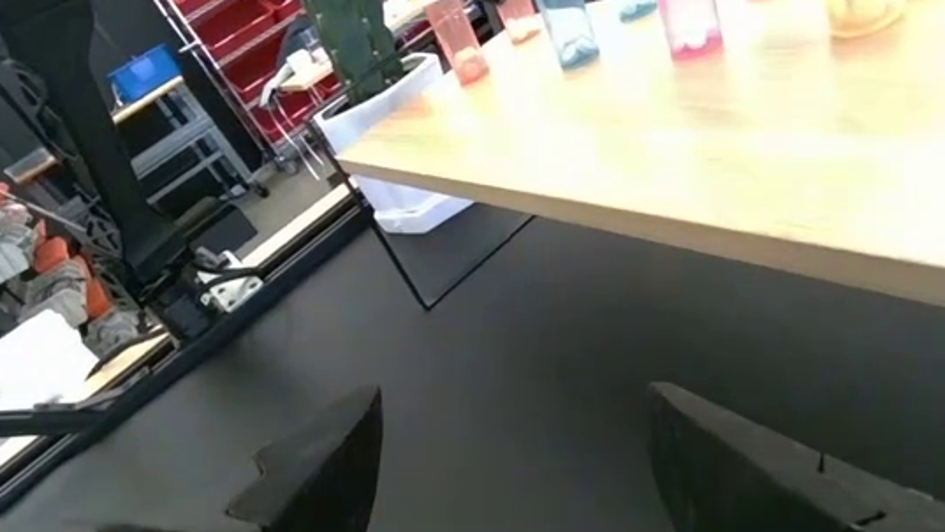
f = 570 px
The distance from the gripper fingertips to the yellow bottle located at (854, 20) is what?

approx. 0.201m

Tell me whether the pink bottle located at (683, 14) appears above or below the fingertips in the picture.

above

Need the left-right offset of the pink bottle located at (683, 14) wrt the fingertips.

right: 0.088m

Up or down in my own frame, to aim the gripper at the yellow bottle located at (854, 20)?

up

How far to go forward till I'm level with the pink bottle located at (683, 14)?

approx. 0.180m

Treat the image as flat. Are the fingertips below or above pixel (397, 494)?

above

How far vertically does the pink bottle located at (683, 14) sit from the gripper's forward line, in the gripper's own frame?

up: 0.089m

